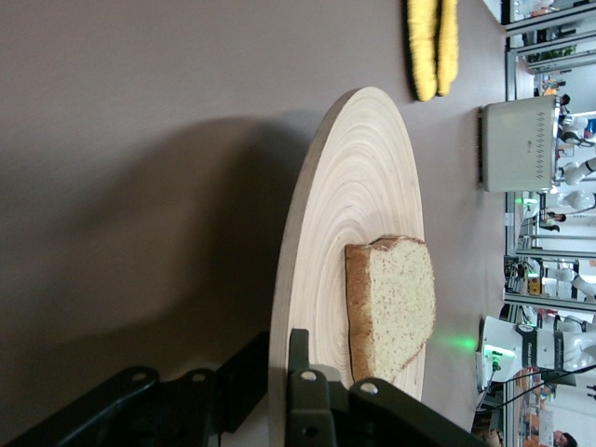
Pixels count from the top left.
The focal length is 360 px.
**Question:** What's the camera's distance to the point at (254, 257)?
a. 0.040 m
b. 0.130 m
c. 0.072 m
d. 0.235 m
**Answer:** d.

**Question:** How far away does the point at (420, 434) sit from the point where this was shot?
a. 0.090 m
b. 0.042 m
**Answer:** a.

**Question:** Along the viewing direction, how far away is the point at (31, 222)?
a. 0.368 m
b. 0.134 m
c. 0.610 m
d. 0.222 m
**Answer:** b.

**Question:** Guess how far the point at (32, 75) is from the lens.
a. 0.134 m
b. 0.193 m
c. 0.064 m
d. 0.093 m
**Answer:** a.

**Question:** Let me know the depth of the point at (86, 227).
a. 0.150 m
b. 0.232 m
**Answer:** a.

